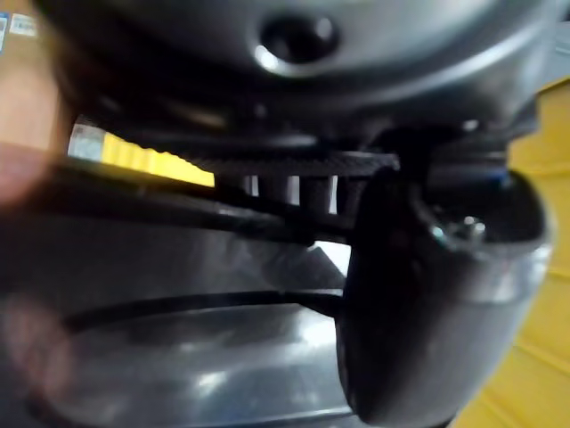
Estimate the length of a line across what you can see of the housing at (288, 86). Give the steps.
Real span ≈ 8.7 cm
Endpoints: (61, 86), (537, 86)
Span in pixels = 537 − 61 = 476 px
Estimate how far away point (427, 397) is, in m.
0.061
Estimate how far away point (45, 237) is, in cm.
9.3
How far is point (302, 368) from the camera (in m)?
0.120
